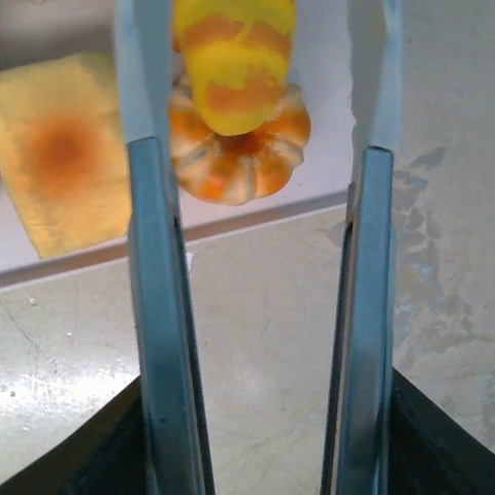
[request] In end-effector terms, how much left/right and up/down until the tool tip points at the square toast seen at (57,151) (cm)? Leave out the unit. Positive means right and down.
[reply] [-10.3, -2.3]
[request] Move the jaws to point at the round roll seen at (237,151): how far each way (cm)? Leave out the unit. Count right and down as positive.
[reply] [-1.8, -1.5]
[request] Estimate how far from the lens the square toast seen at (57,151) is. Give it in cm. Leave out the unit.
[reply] 19.4
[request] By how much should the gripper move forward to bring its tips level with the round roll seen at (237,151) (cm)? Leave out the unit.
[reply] 15.4
